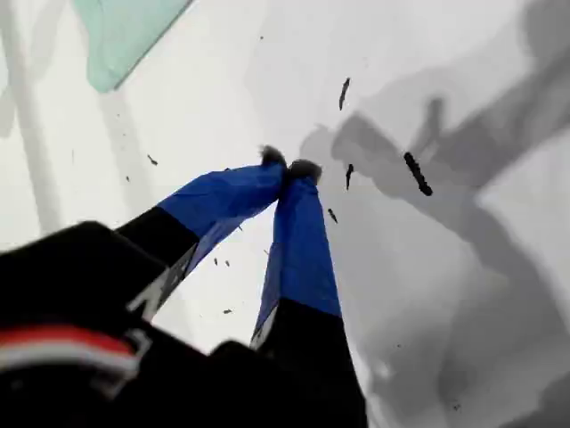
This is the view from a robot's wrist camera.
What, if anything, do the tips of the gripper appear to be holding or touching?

Nothing clearly visible; the tips are nearly closed

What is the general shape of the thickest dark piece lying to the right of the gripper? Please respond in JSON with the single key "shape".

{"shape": "elongated"}

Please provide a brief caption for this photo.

Blue-tipped gripper above a speckled white surface

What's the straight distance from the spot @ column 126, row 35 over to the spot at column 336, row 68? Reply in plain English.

Straight-line distance, the spot @ column 126, row 35 to the spot at column 336, row 68: 148 millimetres.

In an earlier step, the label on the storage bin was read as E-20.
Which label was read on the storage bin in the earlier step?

E-20

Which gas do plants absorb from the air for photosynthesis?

Carbon dioxide

